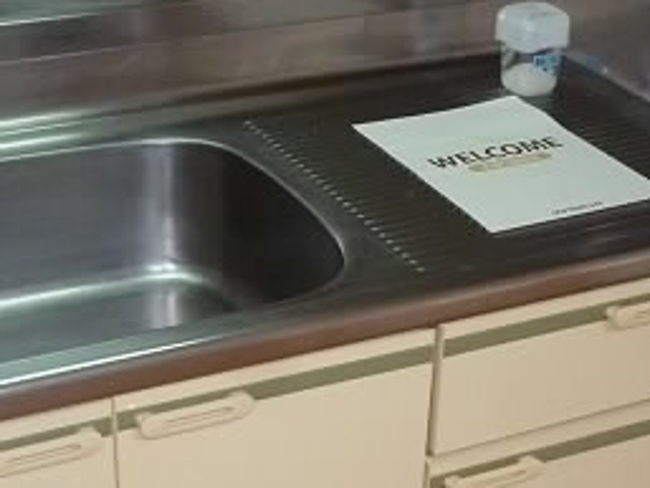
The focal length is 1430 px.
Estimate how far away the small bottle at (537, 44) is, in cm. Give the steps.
Edges: (533, 0), (533, 99)
True size ~ 11.6 cm
Size in the image = 99 - 0 = 99 px
Depth = focal length * true size / size in the image = 1430 * 11.6 / 99 = 167.6 cm
